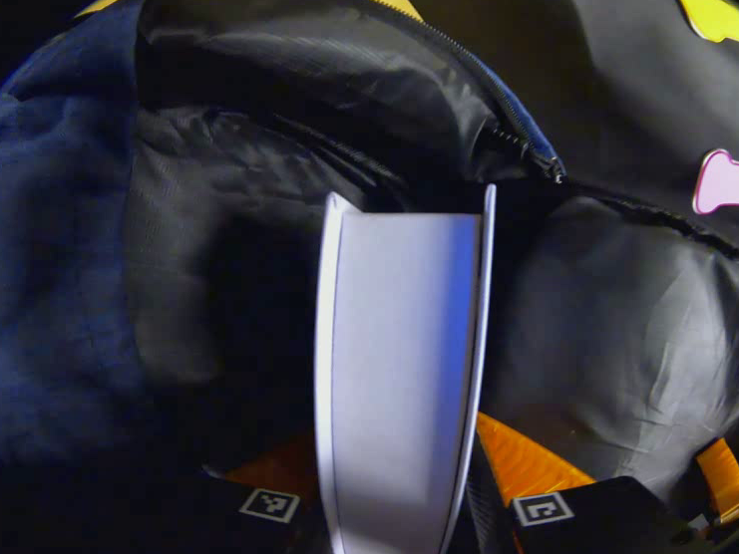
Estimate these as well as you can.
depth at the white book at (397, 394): 2.9 inches
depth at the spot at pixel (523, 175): 5.8 inches
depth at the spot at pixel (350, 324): 3.0 inches
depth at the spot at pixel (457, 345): 2.8 inches
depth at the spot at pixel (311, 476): 3.0 inches
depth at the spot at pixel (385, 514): 2.7 inches
